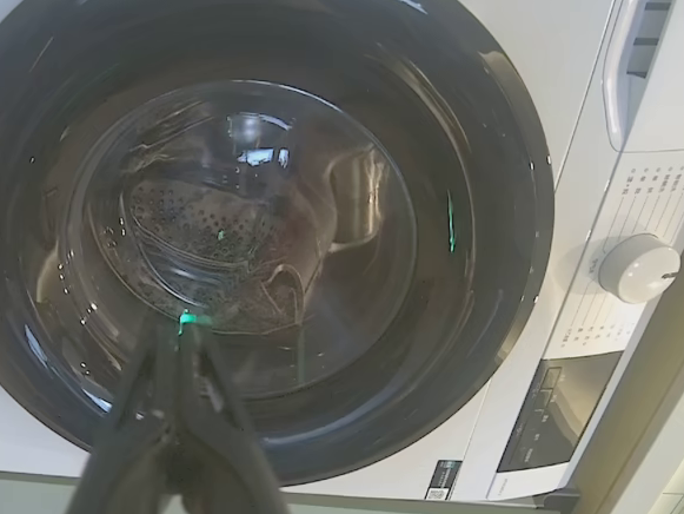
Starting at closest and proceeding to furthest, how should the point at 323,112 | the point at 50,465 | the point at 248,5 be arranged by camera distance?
the point at 248,5, the point at 323,112, the point at 50,465

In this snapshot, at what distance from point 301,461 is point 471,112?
347 millimetres

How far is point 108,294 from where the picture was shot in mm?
494

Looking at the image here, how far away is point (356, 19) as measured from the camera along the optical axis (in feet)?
1.184

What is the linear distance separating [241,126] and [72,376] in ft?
0.887

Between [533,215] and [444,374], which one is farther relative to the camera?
[444,374]

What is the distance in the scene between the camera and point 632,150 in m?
0.461

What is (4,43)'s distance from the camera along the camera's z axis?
34.5 centimetres

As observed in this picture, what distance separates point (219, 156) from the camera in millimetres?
461

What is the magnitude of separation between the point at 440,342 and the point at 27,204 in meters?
0.352

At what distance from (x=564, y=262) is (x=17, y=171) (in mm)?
429

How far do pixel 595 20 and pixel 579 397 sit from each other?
333 millimetres

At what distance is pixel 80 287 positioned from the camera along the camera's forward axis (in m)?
0.472

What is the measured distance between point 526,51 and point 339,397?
0.314m

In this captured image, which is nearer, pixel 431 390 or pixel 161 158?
pixel 161 158

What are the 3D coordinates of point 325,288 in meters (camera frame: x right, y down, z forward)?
(-0.015, 0.028, 0.522)

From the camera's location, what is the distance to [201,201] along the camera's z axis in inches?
18.90

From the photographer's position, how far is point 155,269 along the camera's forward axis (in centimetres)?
50.6

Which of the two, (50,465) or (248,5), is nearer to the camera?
(248,5)

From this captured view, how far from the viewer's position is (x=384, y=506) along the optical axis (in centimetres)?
68.6

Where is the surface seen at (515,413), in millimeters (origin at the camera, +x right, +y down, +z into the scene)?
(157, 146, 592)

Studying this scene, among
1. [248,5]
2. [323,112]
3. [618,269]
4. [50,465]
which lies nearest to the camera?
[248,5]

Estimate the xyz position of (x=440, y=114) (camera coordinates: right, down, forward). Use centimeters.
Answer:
(6.0, -9.0, 39.8)
